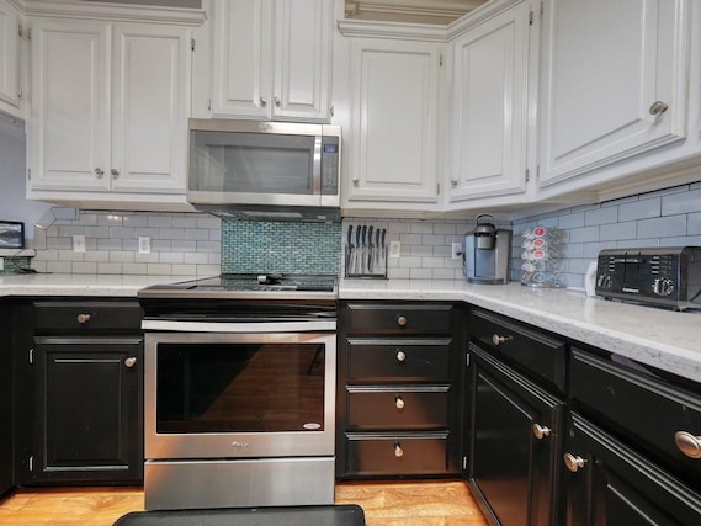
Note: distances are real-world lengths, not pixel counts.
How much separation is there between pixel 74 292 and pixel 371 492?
1.51 m

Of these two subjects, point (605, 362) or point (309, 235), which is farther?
point (309, 235)

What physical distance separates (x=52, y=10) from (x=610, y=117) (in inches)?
97.5

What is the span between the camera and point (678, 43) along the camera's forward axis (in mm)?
828

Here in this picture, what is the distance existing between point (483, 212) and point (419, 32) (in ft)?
3.35

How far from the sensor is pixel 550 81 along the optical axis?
131 centimetres

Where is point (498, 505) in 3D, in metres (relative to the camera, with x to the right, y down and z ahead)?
(0.51, 0.84, 1.14)

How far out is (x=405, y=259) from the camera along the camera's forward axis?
6.80ft

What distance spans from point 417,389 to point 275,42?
71.2 inches

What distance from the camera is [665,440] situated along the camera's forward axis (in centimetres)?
56

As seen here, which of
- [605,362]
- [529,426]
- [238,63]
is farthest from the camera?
[238,63]

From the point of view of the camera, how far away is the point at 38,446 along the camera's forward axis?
1398 millimetres

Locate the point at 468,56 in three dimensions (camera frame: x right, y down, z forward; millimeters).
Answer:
(594, -1035, 1647)

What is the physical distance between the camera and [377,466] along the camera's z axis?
1.47 m

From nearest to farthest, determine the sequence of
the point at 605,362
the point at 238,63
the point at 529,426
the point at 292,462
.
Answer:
the point at 605,362, the point at 529,426, the point at 292,462, the point at 238,63

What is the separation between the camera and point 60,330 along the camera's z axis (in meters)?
1.39

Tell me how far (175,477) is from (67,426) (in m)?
0.51

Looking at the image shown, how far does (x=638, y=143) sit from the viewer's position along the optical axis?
3.06ft

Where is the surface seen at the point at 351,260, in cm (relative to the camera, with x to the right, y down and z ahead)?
(1, -2, 203)

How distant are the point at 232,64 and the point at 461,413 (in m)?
1.99

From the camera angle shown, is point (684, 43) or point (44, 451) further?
point (44, 451)

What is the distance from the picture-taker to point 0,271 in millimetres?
1824

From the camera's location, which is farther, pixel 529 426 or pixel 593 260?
pixel 593 260
